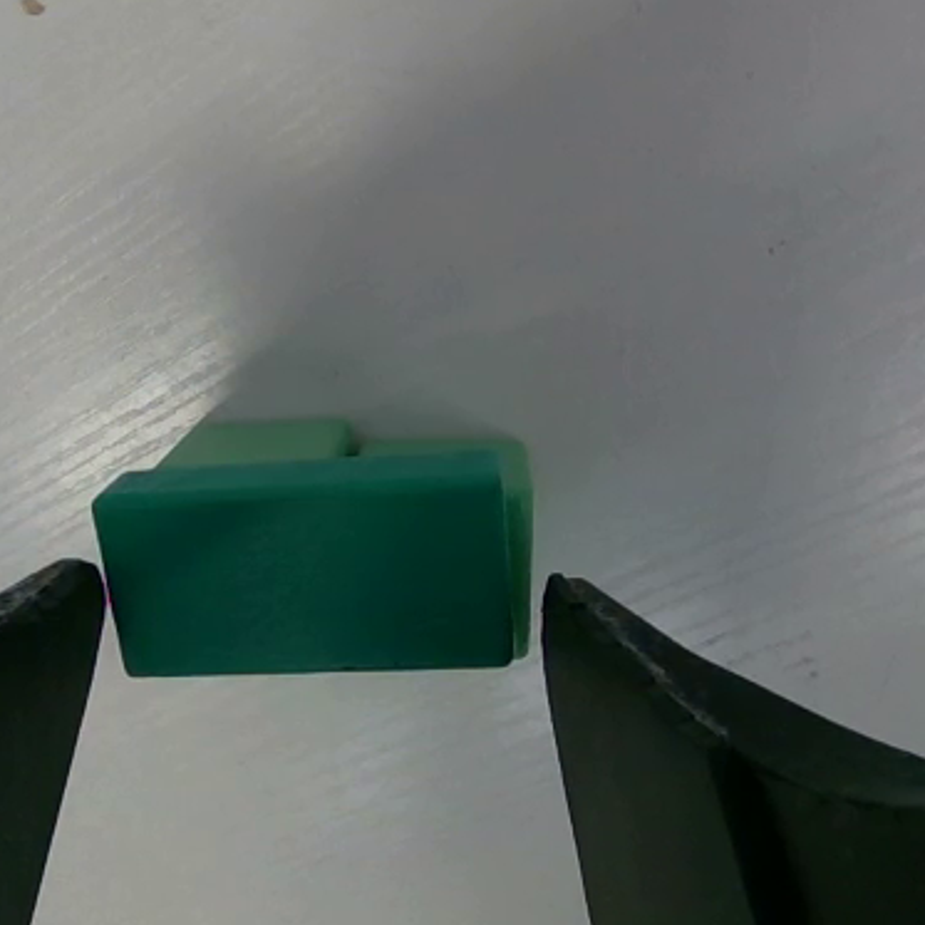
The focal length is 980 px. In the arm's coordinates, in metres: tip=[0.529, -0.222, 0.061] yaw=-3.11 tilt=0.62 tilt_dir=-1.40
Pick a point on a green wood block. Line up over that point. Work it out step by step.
Green wood block: pixel (231, 442)
Where the gripper would land: (315, 591)
Gap right in the image ≈ -0.018 m
Gap up in the image ≈ 0.017 m
Image right, in the arm's axes = (cos(yaw), sin(yaw)) = (cos(-3.11), sin(-3.11)) = (-1.000, -0.032)
Image up, in the arm's axes = (-sin(yaw), cos(yaw)) = (0.032, -1.000)
Move = gap right * image right + gap up * image up = -0.018 * (-1.000, -0.032) + 0.017 * (0.032, -1.000) = (0.019, -0.016) m
New position = tip + move = (0.529, -0.222) + (0.019, -0.016) = (0.548, -0.238) m
Length of the move = sqrt(0.019^2 + (-0.016)^2) = 0.025 m
Lined up before the move (within 0.02 m)? 0.025 >= 0.02, so no
